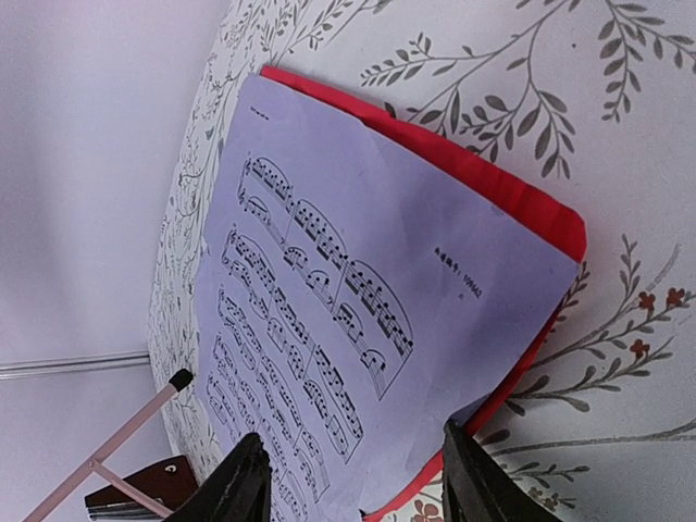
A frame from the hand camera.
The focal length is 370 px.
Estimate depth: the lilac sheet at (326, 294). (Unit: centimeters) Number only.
15.1
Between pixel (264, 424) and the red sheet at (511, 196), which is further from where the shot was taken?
pixel (264, 424)
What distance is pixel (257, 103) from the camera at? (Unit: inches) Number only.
7.3
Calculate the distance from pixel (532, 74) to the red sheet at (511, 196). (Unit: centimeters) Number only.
3.2
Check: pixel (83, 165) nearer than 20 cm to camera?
No
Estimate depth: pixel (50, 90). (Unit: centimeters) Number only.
26.1
